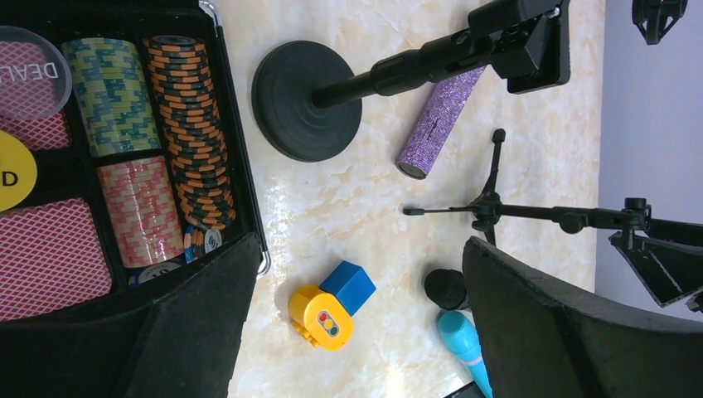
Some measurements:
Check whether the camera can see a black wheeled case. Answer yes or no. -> no
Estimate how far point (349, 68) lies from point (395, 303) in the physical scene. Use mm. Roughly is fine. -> roughly 266 millimetres
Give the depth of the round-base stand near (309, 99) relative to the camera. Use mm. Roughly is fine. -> Roughly 318 millimetres.
